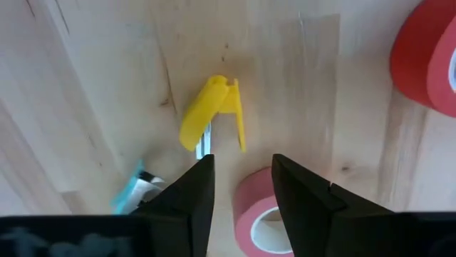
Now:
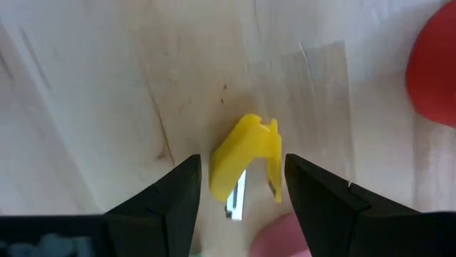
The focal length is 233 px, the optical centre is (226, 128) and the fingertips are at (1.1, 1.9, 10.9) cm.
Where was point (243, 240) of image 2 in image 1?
[227, 185]
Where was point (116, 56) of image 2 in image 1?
[130, 8]
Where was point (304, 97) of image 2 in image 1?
[296, 62]
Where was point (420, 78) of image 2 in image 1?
[403, 56]
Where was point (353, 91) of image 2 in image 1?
[341, 61]
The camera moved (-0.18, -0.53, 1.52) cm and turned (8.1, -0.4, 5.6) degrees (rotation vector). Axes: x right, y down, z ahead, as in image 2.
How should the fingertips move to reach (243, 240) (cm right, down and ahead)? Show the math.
Same point in image 1: (227, 185)
Lens distortion: small
Corrected for the turn = (227, 185) rotated by (-8.1, 0.4, -5.6) degrees = (236, 221)
Disparity in y = 221 - 240 = -19 px
Pixels from centre = 221 - 128 = 93 px
Depth = (focal length · move down - pixels from centre · move ahead) / disparity = (233 · (-0.53) - 93 · 1.52) / (-19) = (-123.49 - 141.36) / (-19) = -264.85 / (-19) = 13.9 cm
Right of the camera = (x - centre x) · depth / focal length = (243 - 226) · 13.9 / 233 = 1.0 cm
Down from the camera = (y - centre y) · depth / focal length = (240 - 128) · 13.9 / 233 = 6.7 cm
From the fingertips = (right, down, depth) - fingertips = (1.0, 6.7, 13.9) - (1.1, 1.9, 10.9) = (-0.1, 4.8, 3.0) cm
Is that point where the fingertips would close? no
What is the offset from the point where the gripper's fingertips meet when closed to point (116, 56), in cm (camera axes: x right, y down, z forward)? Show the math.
Same point in image 1: (130, 8)
Lens distortion: small
Corrected for the turn = (130, 8) rotated by (-8.1, 0.4, -5.6) degrees = (128, 56)
Disparity in x = 128 - 116 = 12 px
Pixels from centre = 128 - 226 = -98 px
Depth = (focal length · move right - pixels from centre · move ahead) / disparity = (233 · (-0.18) - (-98) · 1.52) / 12 = (-41.94 - (-148.96)) / 12 = 107.02 / 12 = 8.9 cm
Right of the camera = (x - centre x) · depth / focal length = (116 - 226) · 8.9 / 233 = -4.2 cm
Down from the camera = (y - centre y) · depth / focal length = (56 - 128) · 8.9 / 233 = -2.8 cm
From the fingertips = (right, down, depth) - fingertips = (-4.2, -2.8, 8.9) - (1.1, 1.9, 10.9) = (-5.3, -4.7, -2.0) cm
Is that point where the fingertips would close? no
